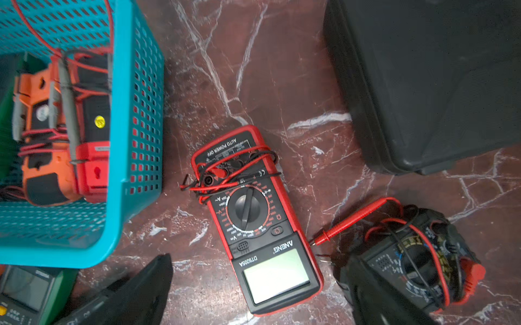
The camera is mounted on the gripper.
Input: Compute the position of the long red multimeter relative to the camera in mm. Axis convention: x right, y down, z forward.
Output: (-19, 24, 190)
